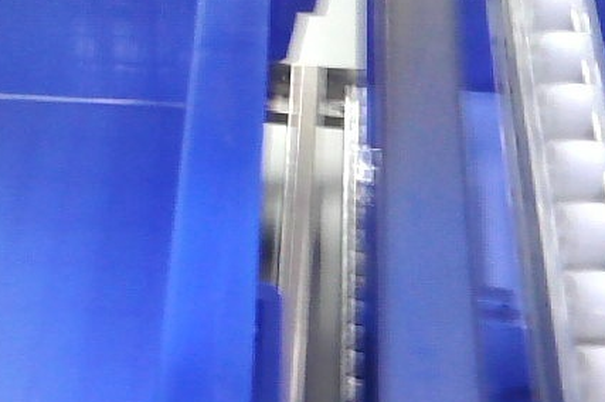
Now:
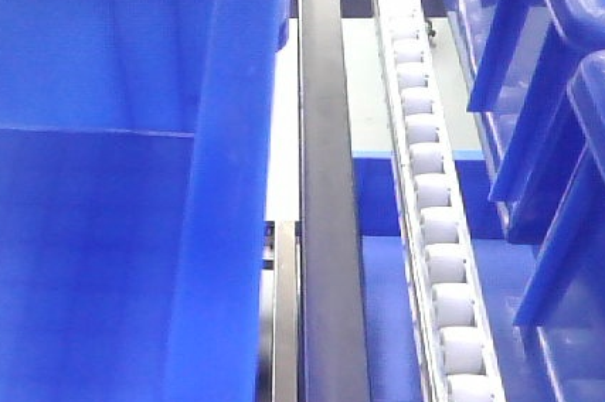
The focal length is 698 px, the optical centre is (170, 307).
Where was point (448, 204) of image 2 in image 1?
[571, 28]
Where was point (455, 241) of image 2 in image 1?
[580, 79]
